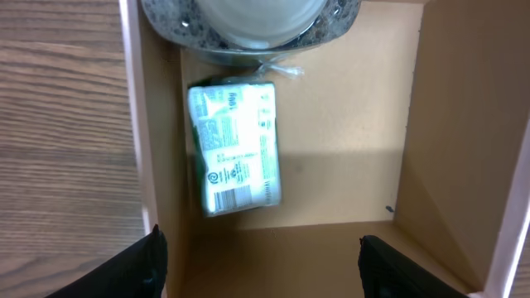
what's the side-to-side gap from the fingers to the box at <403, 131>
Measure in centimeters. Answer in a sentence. I need to move sideways to line up with the box at <403, 131>, and the move is 12 centimeters right.
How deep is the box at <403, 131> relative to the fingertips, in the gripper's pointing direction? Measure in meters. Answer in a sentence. Depth-wise, along the approach, the box at <403, 131> lies in front of the fingers by 0.14 meters.
